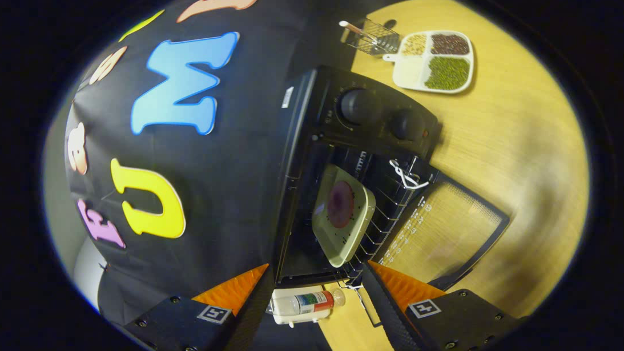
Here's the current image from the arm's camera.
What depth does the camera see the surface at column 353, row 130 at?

Approximately 18.7 cm

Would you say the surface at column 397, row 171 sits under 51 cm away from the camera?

Yes

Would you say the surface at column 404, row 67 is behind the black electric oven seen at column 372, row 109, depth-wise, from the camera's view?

Yes

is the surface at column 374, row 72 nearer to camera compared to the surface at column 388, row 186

No

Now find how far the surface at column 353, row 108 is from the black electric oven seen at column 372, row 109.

Approximately 2.2 cm

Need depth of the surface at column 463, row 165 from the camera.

Approximately 19.5 cm

